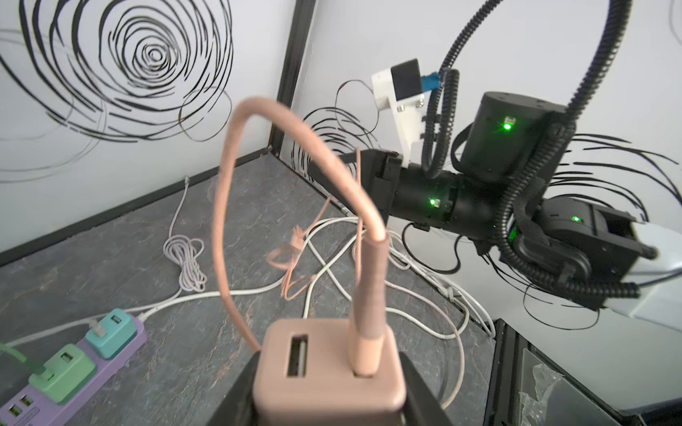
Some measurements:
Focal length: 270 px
does the purple strip at pixel 70,409 sit further than 20 inches away from the lens
Reply YES or NO.

NO.

Tell me how far it is between the pink plug at pixel 327,382 and the purple strip at pixel 70,409. Use inches. Leave out the unit.

16.1

What depth would a depth sensor at the camera report for the pink plug at pixel 327,382 (inches)? Leave out the unit.

2.7

i need the depth for the surface at 545,140
Use inches. Leave out the unit.

8.2

Which one is more in the foreground, the surface at 106,219 or the surface at 79,129?

surface at 79,129

Tell me how far into the scene the surface at 593,238 sits, measured from the camera. Use inches. Leave out the unit.

8.1

